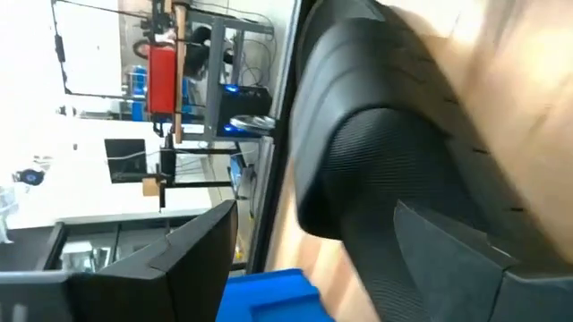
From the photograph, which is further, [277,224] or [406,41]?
[277,224]

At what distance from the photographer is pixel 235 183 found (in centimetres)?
322.6

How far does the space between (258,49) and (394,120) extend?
309.4 cm

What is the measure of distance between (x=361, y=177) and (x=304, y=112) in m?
0.048

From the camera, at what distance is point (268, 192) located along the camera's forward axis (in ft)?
1.065

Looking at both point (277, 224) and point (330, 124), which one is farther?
point (277, 224)

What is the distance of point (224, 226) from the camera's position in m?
0.088

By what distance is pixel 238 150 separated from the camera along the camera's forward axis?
10.446 feet

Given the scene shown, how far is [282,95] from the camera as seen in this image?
0.949ft

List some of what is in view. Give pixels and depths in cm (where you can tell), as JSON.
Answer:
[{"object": "red fire extinguisher", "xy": [161, 76]}, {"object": "monitor", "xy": [125, 161], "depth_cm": 273.6}]

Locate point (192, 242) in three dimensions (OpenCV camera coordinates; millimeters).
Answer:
(-25, 20, 70)

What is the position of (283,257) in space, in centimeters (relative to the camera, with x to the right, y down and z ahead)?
(-1.1, 10.4, 31.5)

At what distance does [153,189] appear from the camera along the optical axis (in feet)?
8.946

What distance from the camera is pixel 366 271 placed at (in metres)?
0.136

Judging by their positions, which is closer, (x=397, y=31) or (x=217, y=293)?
(x=217, y=293)

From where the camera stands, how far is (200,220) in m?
0.084

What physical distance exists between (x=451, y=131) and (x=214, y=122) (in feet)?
9.158
